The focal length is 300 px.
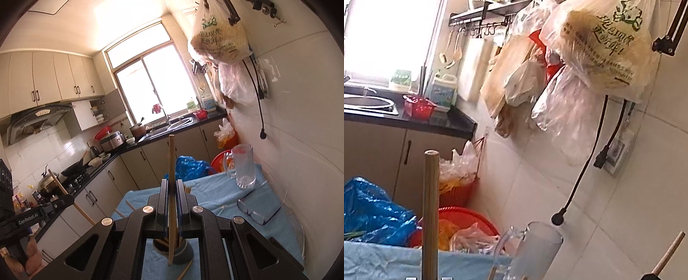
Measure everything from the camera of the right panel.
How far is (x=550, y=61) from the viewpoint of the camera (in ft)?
2.71

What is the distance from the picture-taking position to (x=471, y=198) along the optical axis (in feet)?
4.55

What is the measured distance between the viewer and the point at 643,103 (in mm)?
669

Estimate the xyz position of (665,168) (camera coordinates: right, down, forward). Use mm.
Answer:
(329, 41, 589)

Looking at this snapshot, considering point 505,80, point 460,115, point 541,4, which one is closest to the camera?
point 541,4

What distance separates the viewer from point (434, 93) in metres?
1.79

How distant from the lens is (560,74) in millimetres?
758

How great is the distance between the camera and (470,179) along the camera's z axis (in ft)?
4.33

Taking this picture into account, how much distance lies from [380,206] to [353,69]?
1.29m

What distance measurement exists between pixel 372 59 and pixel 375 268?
1633mm

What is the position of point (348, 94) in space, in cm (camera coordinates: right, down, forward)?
(-98.3, -32.1, 158.5)

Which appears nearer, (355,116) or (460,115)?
(355,116)

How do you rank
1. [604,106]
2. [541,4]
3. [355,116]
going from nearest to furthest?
[604,106] < [541,4] < [355,116]

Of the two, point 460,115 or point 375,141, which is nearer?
point 375,141

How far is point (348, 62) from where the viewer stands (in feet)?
5.50

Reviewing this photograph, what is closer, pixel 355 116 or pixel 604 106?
pixel 604 106

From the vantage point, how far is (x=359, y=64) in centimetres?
171.2

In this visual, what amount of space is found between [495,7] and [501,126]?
545 millimetres

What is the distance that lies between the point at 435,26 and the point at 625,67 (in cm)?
155.0

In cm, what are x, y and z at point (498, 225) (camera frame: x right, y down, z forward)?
(-6.7, 33.3, 113.6)

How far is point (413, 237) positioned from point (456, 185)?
1.678 feet

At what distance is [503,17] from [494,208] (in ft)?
2.96

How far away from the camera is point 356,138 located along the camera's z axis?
4.158ft
